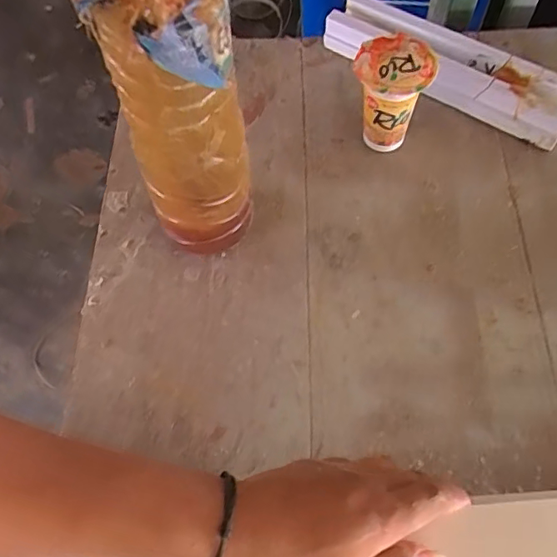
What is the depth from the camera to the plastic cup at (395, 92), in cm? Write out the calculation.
Opposite edges: (394, 34), (394, 150)
Physical size across the line of sight ≈ 11.3 cm
Apparent size = 150 − 34 = 116 px
Focal length ≈ 540 px
Depth = focal length × physical size ÷ apparent size = 540 × 11.3 ÷ 116 = 52.6 cm
